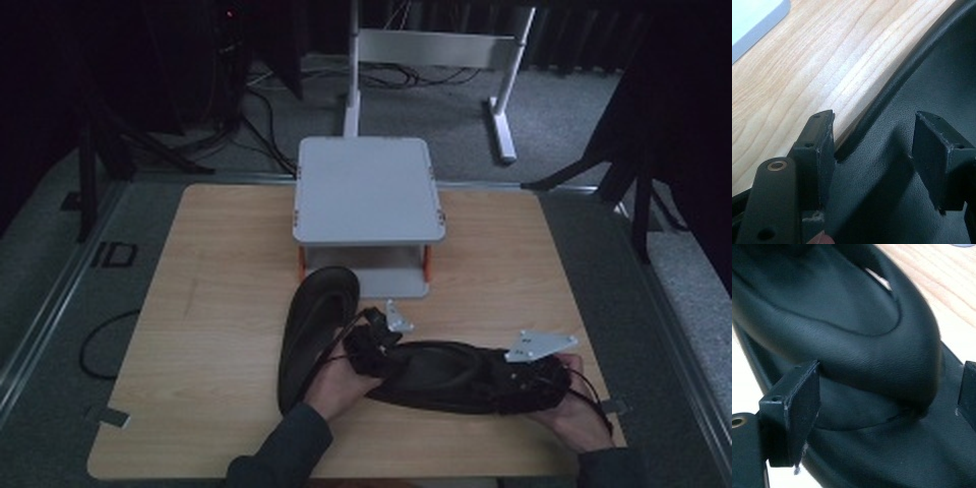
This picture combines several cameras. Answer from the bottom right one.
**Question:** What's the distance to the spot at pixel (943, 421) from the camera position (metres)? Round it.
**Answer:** about 0.13 metres

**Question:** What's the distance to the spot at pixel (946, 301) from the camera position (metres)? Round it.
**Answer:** about 0.18 metres

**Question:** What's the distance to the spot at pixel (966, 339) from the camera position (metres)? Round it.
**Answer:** about 0.17 metres

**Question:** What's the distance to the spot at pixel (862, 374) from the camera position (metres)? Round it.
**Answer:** about 0.10 metres

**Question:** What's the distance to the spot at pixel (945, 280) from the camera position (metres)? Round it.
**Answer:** about 0.19 metres

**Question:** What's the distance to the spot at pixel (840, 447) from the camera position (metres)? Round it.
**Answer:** about 0.12 metres

